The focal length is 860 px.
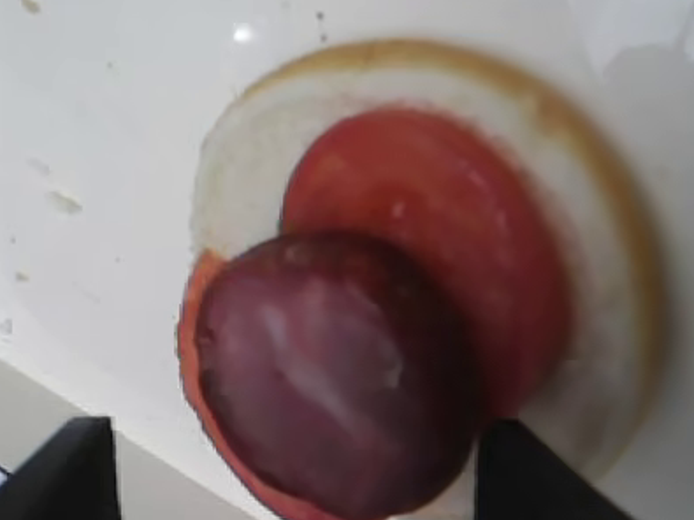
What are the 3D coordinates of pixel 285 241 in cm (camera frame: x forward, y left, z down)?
(14.1, 1.0, -0.3)

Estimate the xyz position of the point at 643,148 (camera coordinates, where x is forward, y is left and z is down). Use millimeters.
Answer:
(137, -46, -17)

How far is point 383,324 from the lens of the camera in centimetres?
12.8

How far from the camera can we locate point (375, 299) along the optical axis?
129mm

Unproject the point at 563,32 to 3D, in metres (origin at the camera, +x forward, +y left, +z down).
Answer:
(0.137, -0.034, -0.036)

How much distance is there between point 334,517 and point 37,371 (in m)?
0.12

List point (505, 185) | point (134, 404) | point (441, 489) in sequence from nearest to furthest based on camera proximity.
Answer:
1. point (441, 489)
2. point (505, 185)
3. point (134, 404)

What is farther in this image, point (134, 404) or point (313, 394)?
point (134, 404)

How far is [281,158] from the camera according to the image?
6.04 inches

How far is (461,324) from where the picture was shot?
0.442ft

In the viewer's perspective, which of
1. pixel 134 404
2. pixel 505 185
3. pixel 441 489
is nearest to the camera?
pixel 441 489

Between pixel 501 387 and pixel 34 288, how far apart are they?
5.78 inches

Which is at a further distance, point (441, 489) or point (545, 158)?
point (545, 158)

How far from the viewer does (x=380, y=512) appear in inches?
5.57

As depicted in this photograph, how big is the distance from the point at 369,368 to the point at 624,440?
4.7 centimetres

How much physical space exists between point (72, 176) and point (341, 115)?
0.307 feet

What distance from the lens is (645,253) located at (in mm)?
137

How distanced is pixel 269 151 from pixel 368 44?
0.03m

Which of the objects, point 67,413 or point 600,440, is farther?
point 67,413

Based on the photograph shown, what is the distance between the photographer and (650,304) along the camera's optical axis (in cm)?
13.8

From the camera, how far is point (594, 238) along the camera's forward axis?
0.13 meters

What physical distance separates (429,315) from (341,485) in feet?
0.11

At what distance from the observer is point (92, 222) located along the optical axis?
211mm
